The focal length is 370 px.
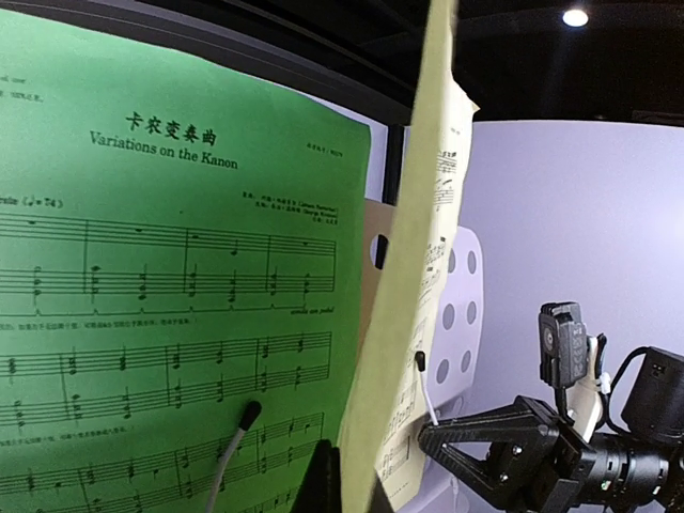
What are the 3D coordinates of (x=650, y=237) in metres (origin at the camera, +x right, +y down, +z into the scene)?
(0.544, -0.035, 0.463)

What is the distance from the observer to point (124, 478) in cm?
10.1

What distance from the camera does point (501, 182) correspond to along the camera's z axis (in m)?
0.662

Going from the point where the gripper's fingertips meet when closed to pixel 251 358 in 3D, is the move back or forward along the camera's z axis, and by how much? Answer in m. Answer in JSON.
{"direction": "forward", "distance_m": 0.051}

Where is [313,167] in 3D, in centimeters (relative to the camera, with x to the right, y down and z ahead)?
(-0.8, -4.0, 15.9)

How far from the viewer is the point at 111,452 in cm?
9.8

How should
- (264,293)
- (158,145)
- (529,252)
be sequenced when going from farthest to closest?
(529,252) → (264,293) → (158,145)

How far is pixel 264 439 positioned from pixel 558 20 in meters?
2.542

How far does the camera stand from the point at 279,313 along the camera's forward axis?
153 mm

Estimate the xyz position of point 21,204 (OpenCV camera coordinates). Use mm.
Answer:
(-87, -15, 76)

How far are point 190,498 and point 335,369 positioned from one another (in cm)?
9.3

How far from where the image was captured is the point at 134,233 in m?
0.104

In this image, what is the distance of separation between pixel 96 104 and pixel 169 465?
0.424ft

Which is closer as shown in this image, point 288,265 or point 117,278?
point 117,278

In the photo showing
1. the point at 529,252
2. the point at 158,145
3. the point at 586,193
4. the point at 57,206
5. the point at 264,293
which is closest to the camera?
the point at 57,206

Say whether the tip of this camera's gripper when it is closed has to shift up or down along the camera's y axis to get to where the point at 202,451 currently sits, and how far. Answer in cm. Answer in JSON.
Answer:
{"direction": "down", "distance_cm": 2.3}

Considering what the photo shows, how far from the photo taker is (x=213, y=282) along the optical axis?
0.128 m

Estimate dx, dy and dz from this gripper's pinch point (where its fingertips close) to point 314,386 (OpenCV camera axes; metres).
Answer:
(-0.011, 0.008, 0.077)

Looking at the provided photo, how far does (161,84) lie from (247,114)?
0.037m

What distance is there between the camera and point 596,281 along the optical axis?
53.6cm

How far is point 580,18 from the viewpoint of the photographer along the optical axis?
1.528 metres

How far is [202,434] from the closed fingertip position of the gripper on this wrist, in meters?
0.066

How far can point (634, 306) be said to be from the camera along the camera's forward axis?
1.590 ft

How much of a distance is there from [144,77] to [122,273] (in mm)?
64

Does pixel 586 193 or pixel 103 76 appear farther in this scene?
pixel 586 193

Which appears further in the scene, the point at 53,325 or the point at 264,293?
the point at 264,293

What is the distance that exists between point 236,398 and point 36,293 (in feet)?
0.287
